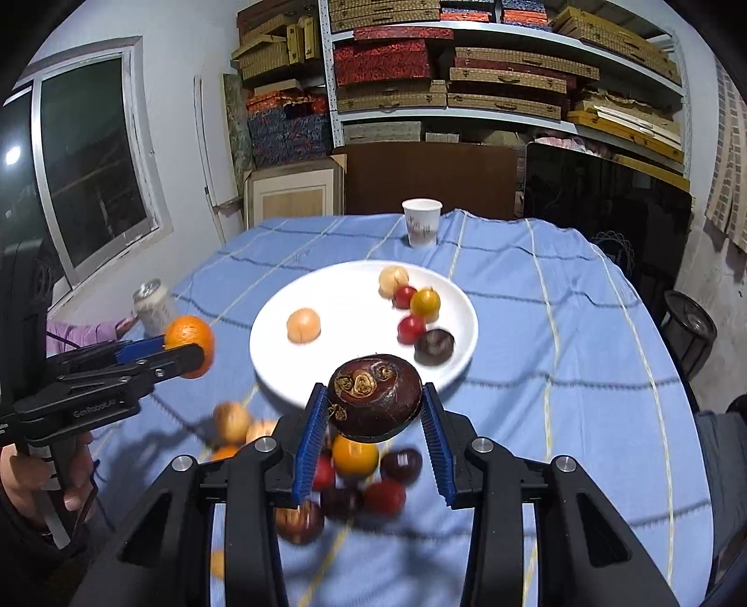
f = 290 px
### Depth from the camera, the dark brown fruit @ 374,392 as reference: is the yellow-orange tomato @ 356,460 closer or farther?
farther

### The paper cup is the target. Does the yellow-orange tomato @ 356,460 need to go farther from the camera or closer to it to reach it? Answer with one word.
farther

### Would a person carrying the pale round fruit @ 304,323 over to the paper cup have to move it toward the right or the left side of the photo?
right

### The pale round fruit @ 304,323 doesn't move, so does the dark brown fruit @ 374,392 have to travel farther from the camera or closer to the camera to get to it?
farther

### Assuming the dark brown fruit @ 374,392 stays put, should the paper cup be carried down or up in the picture to reach it?
down

